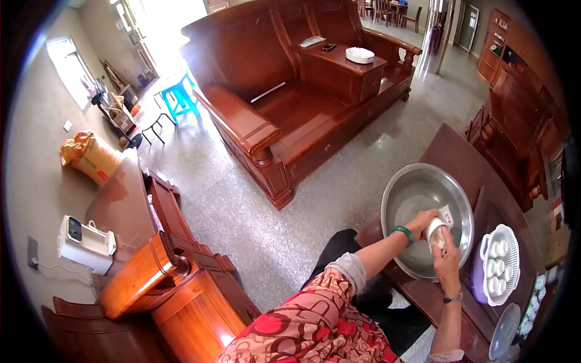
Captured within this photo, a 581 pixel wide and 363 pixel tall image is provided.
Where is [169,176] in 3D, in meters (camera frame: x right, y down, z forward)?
(-1.057, -0.045, 1.372)

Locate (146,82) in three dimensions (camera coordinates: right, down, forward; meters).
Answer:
(-3.060, -2.081, 2.604)

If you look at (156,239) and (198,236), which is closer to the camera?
(156,239)

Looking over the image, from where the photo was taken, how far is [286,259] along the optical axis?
38.41 inches

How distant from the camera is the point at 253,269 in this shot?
0.966m

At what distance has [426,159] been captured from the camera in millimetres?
583

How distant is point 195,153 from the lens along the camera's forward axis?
145.4 cm

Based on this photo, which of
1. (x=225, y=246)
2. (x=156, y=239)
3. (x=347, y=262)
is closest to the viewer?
(x=347, y=262)

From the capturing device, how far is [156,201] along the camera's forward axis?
0.873 meters

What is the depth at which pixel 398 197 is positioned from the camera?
46.0cm

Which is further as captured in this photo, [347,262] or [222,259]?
[222,259]

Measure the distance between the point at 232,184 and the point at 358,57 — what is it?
44.61 inches

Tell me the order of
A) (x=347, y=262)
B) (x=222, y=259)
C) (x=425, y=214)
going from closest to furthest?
(x=347, y=262)
(x=425, y=214)
(x=222, y=259)

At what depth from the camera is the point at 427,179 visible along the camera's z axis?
45.2cm

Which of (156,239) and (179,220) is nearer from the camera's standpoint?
(156,239)

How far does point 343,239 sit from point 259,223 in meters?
0.629

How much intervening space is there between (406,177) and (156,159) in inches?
78.90

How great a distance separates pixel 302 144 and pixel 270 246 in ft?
1.946

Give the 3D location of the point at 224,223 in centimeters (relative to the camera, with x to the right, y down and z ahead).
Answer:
(-43.3, 26.9, 112.6)

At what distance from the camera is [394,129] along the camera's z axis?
129.1 cm

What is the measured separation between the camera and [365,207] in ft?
3.463

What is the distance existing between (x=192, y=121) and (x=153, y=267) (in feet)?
5.230

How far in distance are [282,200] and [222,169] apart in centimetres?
57.7
